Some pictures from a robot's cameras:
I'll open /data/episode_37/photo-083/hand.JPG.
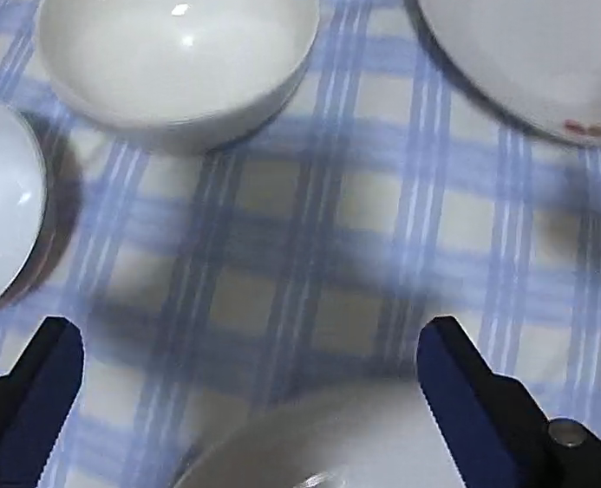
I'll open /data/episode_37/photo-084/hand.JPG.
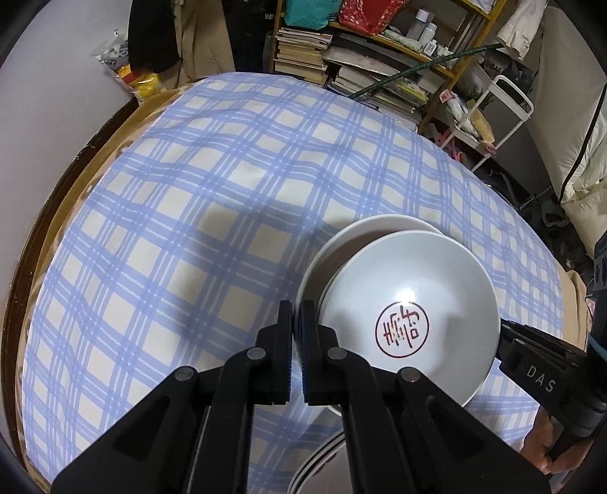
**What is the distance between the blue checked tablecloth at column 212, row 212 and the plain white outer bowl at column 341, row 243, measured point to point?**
123 mm.

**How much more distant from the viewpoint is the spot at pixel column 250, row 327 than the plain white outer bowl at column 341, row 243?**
38 mm.

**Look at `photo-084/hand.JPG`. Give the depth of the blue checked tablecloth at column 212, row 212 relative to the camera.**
196 mm.

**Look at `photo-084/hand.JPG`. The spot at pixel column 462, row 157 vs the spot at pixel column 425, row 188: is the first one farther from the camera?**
Yes.

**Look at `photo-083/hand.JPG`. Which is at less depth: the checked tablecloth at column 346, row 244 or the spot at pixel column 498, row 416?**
The spot at pixel column 498, row 416.

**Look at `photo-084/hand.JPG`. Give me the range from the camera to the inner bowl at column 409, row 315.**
143 mm.

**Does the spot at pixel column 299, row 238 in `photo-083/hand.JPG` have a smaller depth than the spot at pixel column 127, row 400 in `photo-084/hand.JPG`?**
No.

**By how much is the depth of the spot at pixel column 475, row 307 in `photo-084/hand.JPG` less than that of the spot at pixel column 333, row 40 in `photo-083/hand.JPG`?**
160 mm.

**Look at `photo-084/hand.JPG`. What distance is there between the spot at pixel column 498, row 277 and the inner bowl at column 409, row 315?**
224 mm.

